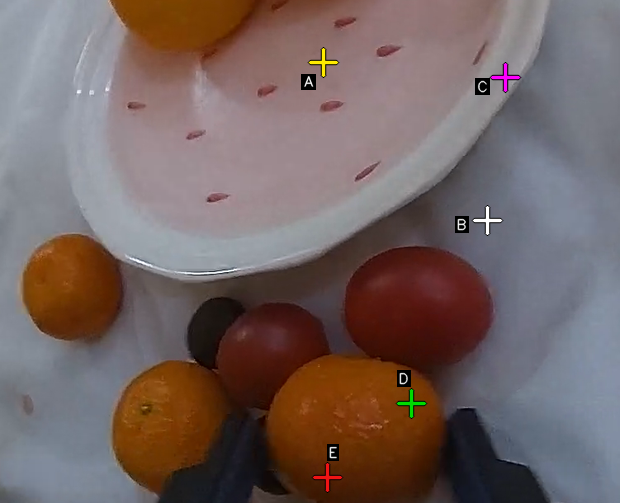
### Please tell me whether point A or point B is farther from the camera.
point A

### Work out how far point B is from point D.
5.4 centimetres

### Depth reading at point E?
10.1 centimetres

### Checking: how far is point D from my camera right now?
10.6 centimetres

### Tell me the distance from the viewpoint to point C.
11.2 centimetres

